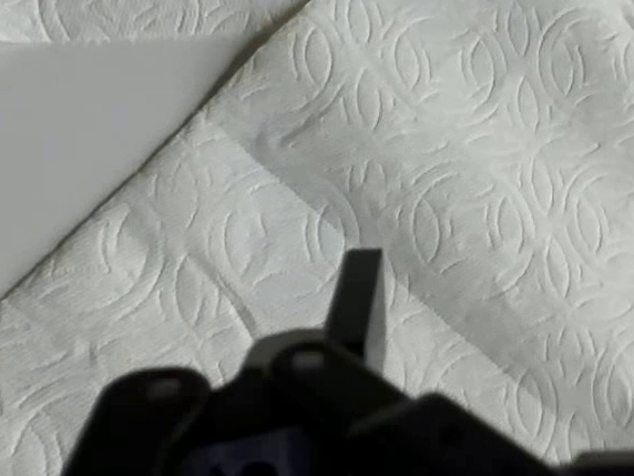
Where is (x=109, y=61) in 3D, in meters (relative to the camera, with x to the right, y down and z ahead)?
(-0.079, -0.069, 0.330)

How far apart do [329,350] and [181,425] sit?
2.4cm

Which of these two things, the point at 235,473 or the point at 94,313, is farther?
the point at 94,313

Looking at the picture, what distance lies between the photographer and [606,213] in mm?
345

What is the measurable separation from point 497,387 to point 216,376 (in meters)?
0.110

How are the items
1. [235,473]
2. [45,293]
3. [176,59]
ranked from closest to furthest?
[235,473], [45,293], [176,59]

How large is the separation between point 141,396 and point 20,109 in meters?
0.238

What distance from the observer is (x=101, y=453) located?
103 mm

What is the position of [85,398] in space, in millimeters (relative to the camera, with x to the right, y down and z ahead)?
(-79, 56, 308)

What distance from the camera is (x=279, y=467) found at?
12.0cm

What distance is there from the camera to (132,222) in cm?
32.0

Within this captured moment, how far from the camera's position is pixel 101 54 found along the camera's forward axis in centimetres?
33.0

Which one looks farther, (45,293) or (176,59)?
(176,59)

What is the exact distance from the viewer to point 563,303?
1.094 ft

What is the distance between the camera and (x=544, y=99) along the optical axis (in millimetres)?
351

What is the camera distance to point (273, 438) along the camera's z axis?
0.117 meters

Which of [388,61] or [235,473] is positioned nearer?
[235,473]

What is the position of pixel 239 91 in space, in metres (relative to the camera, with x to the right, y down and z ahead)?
(-0.030, -0.059, 0.331)

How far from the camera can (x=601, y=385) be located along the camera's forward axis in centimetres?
33.1

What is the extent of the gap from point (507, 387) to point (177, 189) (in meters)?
0.152

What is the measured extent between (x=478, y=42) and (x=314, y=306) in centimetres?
13.7

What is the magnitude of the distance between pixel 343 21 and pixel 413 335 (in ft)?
0.438

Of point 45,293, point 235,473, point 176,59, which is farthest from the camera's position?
point 176,59
